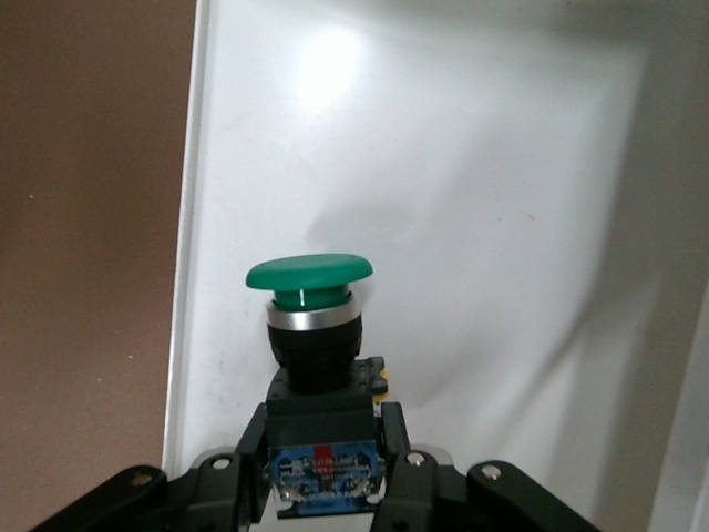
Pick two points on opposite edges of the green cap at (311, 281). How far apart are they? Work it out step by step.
Actual size ≈ 3.4 cm
Opposite edges: (251, 287), (364, 277)
Size in the image = √((364 - 251)² + (287 - 277)²) = 113 px
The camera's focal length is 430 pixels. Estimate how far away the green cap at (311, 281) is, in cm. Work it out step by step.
Distance = focal length · actual size / size in the image = 430 · 3.4 / 113 = 12.9 cm
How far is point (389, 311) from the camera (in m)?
0.226
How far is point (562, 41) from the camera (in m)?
0.205
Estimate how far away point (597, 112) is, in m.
0.210
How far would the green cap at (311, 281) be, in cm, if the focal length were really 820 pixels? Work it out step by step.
Distance = focal length · actual size / size in the image = 820 · 3.4 / 113 = 24.7 cm
